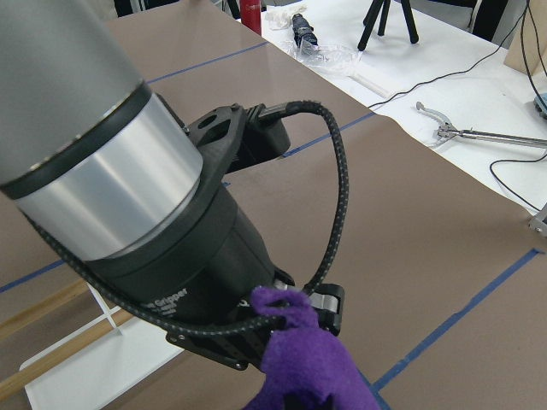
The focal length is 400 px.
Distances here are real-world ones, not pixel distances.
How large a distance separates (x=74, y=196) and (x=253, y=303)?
4.02 inches

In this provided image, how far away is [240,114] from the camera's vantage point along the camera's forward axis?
227 mm

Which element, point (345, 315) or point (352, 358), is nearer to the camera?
point (352, 358)

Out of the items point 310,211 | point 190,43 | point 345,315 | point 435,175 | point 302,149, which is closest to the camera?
point 345,315

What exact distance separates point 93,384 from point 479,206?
2.066 feet

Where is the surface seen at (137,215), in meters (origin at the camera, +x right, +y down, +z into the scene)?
(-0.058, 0.005, 0.168)

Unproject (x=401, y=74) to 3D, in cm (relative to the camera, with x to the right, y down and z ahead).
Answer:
(36.6, -37.3, 114.3)

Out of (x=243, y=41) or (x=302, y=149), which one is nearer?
(x=302, y=149)

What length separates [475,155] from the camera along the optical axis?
90.3 centimetres

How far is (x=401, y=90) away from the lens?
108.7 cm

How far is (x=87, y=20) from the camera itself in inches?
5.94

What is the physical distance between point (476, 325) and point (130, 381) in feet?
1.47

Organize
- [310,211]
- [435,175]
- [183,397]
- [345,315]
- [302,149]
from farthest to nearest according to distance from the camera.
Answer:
1. [302,149]
2. [435,175]
3. [310,211]
4. [345,315]
5. [183,397]

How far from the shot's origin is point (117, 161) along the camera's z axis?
157 millimetres

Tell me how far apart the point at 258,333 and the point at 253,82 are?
2.636ft

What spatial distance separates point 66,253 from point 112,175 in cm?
5.4

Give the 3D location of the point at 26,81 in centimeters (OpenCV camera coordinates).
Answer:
(-8.7, -4.3, 13.7)

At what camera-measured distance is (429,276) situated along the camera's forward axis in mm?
573

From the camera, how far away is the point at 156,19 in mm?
1183

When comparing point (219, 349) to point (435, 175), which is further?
point (435, 175)

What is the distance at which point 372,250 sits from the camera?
1.985 ft

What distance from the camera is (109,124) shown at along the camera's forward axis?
0.503ft

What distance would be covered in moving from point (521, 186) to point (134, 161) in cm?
89.2
